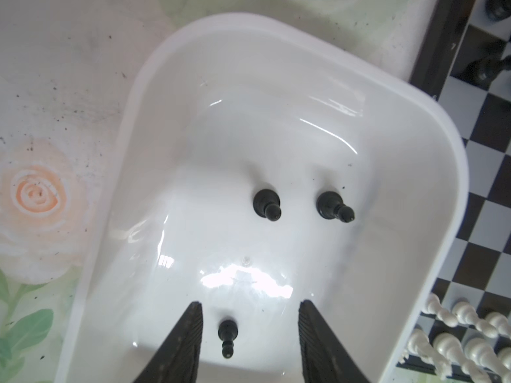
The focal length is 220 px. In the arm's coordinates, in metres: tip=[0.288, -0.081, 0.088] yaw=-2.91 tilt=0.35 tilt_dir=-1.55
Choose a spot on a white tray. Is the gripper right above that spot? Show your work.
White tray: at (449, 143)
Going straight down, the gripper lands at: (242, 247)
Offset right in the image ≈ 0.095 m
Offset up in the image ≈ 0.069 m
Image right, in the arm's axes = (cos(yaw), sin(yaw)) = (cos(-2.91), sin(-2.91)) = (-0.973, -0.230)
Image up, in the arm's axes = (-sin(yaw), cos(yaw)) = (0.230, -0.973)
Move = offset right × image right + offset up × image up = 0.095 × (-0.973, -0.230) + 0.069 × (0.230, -0.973) = (-0.077, -0.089) m
Target = tip + move = (0.288, -0.081) + (-0.077, -0.089) = (0.211, -0.170) m
Length of the move = √((-0.077)² + (-0.089)²) = 0.118 m
Lined up (within 0.02 m)? 0.118 ≥ 0.02, so no
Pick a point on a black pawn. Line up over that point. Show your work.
Black pawn: at (227, 337)
Going straight down, the gripper lands at: (242, 247)
Offset right in the image ≈ -0.013 m
Offset up in the image ≈ -0.063 m
Image right, in the arm's axes = (cos(yaw), sin(yaw)) = (cos(-2.91), sin(-2.91)) = (-0.973, -0.230)
Image up, in the arm's axes = (-sin(yaw), cos(yaw)) = (0.230, -0.973)
Move = offset right × image right + offset up × image up = -0.013 × (-0.973, -0.230) + (-0.063) × (0.230, -0.973) = (-0.002, 0.064) m
Target = tip + move = (0.288, -0.081) + (-0.002, 0.064) = (0.286, -0.017) m
Length of the move = √((-0.002)² + 0.064²) = 0.064 m
Lined up before moving (within 0.02 m)? 0.064 ≥ 0.02, so no
